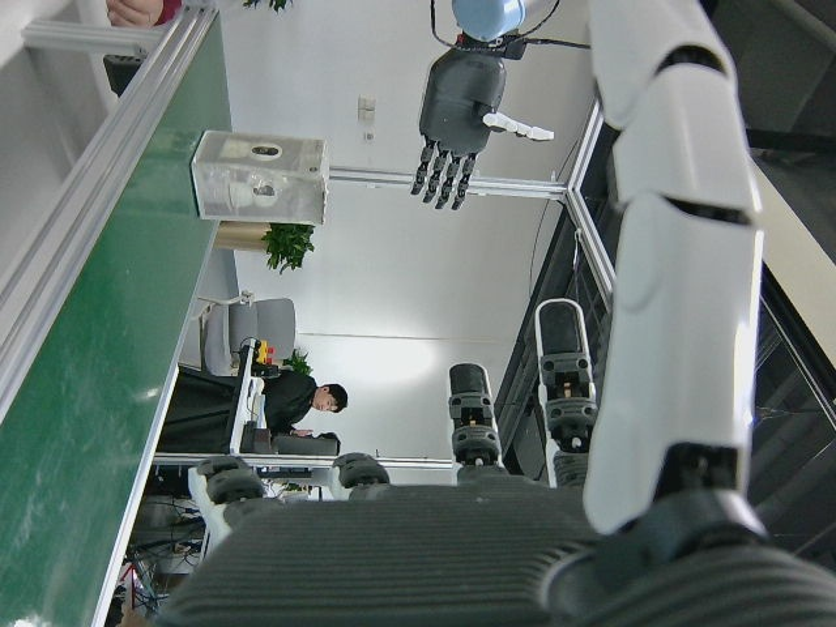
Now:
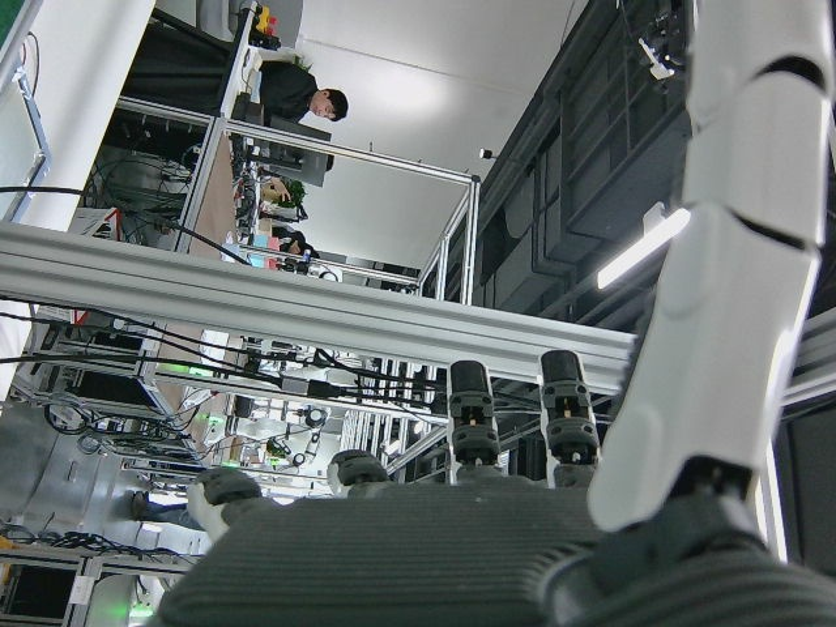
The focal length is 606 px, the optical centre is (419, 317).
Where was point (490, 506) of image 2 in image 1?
on the gripper
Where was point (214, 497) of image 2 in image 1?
on the gripper
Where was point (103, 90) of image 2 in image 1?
[126, 517]
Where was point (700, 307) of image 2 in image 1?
moved
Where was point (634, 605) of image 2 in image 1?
on the gripper
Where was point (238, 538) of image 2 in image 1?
on the gripper
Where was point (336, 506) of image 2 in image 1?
on the gripper
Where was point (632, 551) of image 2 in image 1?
on the gripper
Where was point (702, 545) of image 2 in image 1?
on the gripper
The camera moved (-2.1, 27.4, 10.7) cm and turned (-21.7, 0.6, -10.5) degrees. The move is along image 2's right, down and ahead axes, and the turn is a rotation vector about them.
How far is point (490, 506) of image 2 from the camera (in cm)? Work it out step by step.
In image 1: it moves with the camera, so can't triangulate
Depth by eye ~ 14.1 cm
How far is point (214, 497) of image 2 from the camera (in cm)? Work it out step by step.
In image 1: it moves with the camera, so can't triangulate
Depth by eye ~ 24.4 cm
